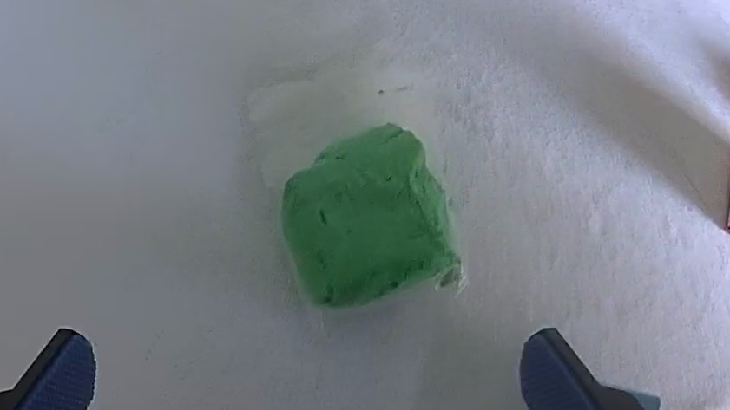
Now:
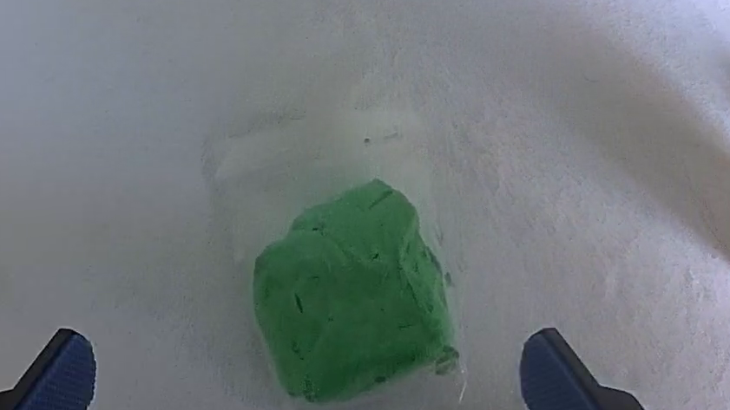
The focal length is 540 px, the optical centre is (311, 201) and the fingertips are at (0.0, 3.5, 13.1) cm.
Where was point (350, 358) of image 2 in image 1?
[367, 264]
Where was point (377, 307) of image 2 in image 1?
[390, 220]
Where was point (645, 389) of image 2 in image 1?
[630, 321]
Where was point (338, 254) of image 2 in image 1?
[357, 177]
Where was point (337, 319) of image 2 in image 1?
[355, 230]
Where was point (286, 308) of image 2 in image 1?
[311, 221]
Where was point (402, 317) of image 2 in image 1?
[412, 229]
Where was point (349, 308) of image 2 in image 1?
[366, 221]
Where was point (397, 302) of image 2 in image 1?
[408, 216]
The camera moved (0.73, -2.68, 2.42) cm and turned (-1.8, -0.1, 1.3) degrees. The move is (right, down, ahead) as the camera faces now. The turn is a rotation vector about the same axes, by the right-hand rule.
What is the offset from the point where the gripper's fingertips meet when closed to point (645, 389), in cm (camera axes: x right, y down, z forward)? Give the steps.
In image 1: (630, 321)
Lens distortion: too large to triangulate
Depth by eye ≈ 14.6 cm
Right of the camera ≈ 11.1 cm
Down from the camera ≈ 6.3 cm
Offset = (right, down, depth) − fingertips = (11.1, 6.3, 14.6) − (0.0, 3.5, 13.1) = (11.1, 2.8, 1.5) cm
Between the fingers? no
